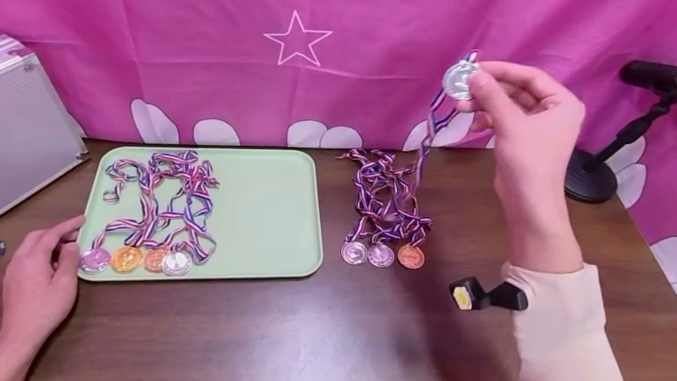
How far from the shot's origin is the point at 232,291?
0.529m

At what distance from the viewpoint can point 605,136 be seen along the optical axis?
2.415 ft

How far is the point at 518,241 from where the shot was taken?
1.222 feet

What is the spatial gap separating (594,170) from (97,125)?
30.61 inches

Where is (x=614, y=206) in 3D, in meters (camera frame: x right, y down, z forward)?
(0.440, 0.027, 0.714)

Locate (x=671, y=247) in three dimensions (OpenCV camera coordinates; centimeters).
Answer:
(47.5, 8.9, 64.7)

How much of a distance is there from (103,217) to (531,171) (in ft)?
1.637

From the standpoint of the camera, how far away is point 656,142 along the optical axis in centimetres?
65.4

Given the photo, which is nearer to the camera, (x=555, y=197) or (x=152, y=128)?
(x=555, y=197)

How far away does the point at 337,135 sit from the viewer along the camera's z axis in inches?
26.26

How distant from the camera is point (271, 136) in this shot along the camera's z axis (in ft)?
2.091

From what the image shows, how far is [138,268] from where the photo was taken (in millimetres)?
517

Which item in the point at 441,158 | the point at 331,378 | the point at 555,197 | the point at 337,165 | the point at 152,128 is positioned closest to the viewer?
the point at 555,197

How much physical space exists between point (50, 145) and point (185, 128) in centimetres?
16.9

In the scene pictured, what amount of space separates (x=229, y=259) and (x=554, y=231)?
1.204 feet

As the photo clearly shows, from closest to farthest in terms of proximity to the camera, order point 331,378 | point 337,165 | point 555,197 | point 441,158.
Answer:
1. point 555,197
2. point 331,378
3. point 337,165
4. point 441,158

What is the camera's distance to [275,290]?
21.27 inches

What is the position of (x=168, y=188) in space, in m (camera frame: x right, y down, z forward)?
(-0.238, -0.003, 0.584)

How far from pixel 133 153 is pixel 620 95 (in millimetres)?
748

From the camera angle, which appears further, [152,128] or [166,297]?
[152,128]

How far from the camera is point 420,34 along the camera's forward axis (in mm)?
478

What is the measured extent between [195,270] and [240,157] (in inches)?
7.78

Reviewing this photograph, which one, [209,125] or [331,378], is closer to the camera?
[331,378]
